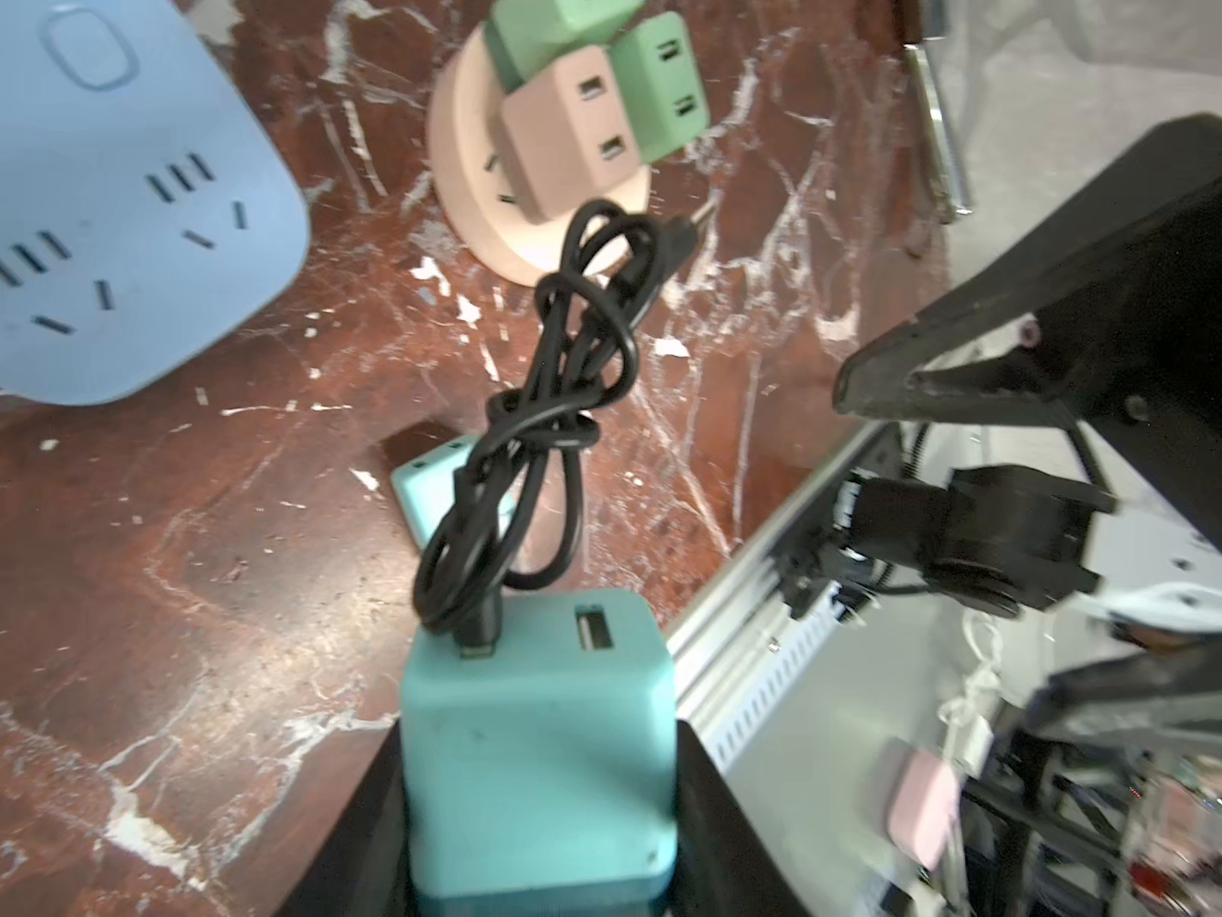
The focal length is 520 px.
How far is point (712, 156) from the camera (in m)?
0.313
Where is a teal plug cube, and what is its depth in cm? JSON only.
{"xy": [661, 84], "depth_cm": 18.8}
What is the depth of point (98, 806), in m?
0.177
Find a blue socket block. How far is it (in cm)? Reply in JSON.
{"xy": [421, 479], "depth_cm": 20.4}
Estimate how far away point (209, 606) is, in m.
0.189
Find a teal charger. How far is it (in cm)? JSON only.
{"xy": [538, 730], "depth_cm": 7.1}
